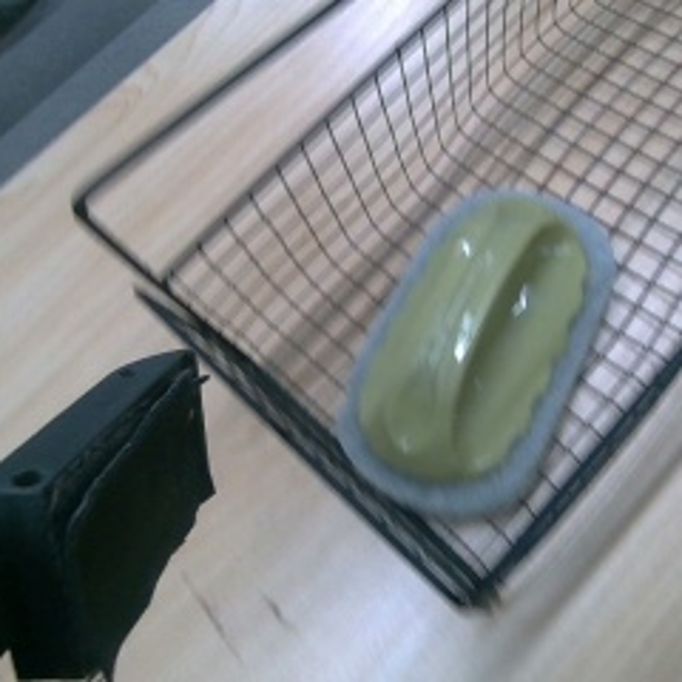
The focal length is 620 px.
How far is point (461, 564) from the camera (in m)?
0.22
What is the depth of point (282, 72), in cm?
35.4
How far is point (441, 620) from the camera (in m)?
0.22
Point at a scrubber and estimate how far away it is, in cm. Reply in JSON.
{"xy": [484, 328], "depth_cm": 21.6}
